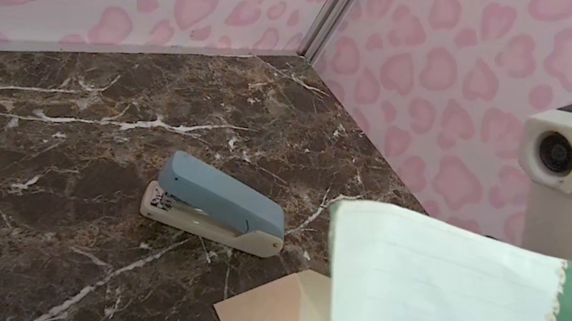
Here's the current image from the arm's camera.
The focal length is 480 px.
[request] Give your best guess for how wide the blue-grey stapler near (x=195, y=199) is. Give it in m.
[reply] about 0.068 m
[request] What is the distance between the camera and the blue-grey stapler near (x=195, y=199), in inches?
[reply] about 18.8 in
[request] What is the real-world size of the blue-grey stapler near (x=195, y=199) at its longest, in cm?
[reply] about 14.0 cm
